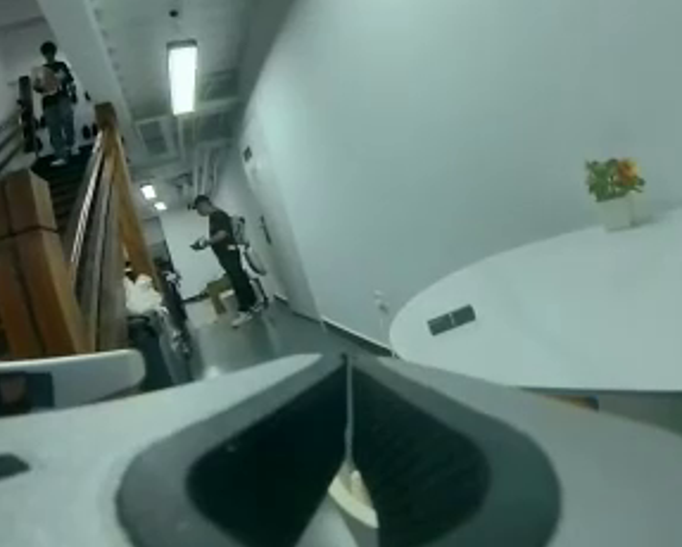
Operator: How far off is the spot at pixel (x=417, y=60) from whoever took this picture, in m? Return JSON.
Robot: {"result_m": 1.07}
Operator: How far off is the spot at pixel (x=165, y=360) from whoever took this picture, in m? Return JSON.
Robot: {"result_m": 2.18}
Operator: How far off is the spot at pixel (x=234, y=205) from whoever took this picture, in m? Return JSON.
Robot: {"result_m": 4.78}
Operator: How far off is the spot at pixel (x=341, y=331) from whoever took this picture, in m? Return JSON.
Robot: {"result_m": 2.94}
Operator: How far off is the spot at pixel (x=139, y=322) from whoever took this picture, in m? Return JSON.
Robot: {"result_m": 2.13}
Operator: How far off is the spot at pixel (x=490, y=17) from whoever took this picture, in m? Return JSON.
Robot: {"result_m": 0.75}
